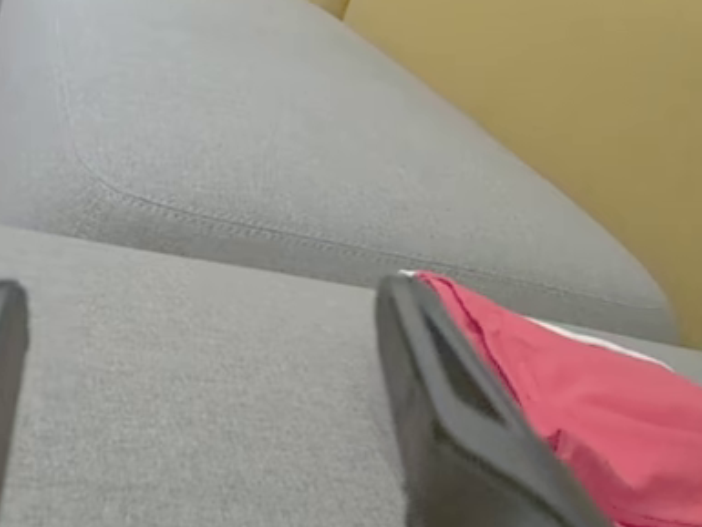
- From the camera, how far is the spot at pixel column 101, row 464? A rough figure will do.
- Roughly 26 centimeters.
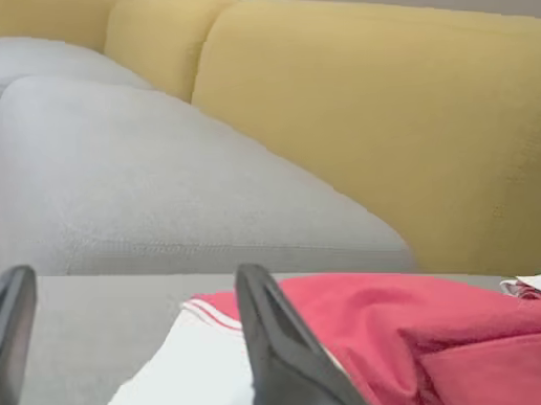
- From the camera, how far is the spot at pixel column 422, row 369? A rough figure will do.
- Roughly 30 centimeters.
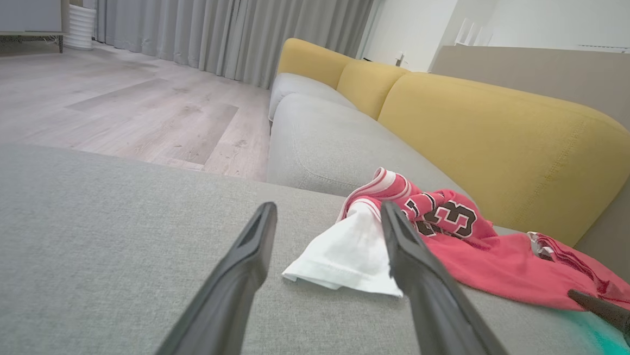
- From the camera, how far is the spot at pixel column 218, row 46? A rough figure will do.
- Roughly 317 centimeters.
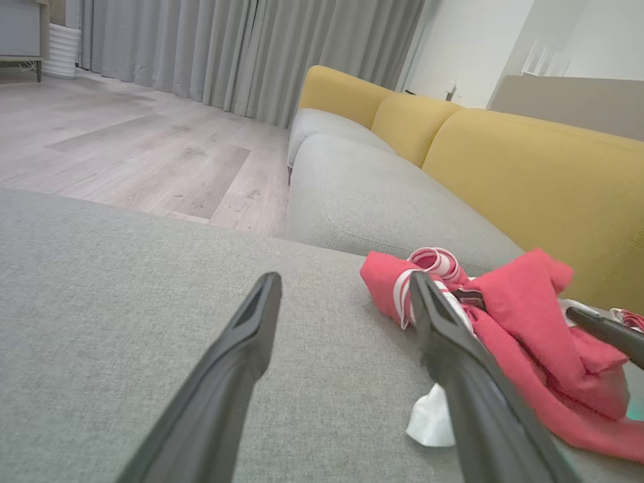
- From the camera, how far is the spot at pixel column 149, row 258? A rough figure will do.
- Roughly 28 centimeters.
